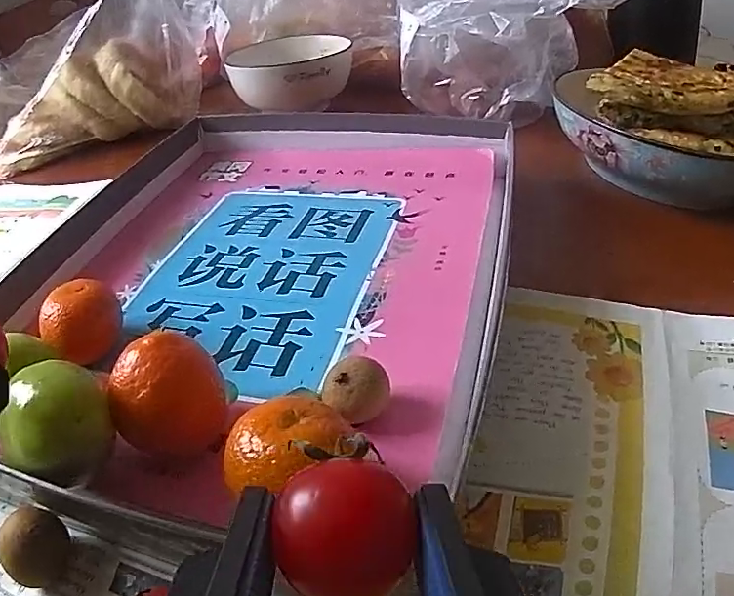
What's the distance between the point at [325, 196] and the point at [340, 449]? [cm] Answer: approximately 22.1 cm
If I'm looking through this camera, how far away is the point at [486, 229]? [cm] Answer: approximately 31.0 cm
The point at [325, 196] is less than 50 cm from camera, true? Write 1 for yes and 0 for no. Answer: 1
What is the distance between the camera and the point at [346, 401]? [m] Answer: approximately 0.196 m
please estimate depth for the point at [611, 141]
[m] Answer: approximately 0.335 m
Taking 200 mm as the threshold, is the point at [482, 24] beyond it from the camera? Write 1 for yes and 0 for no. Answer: 1
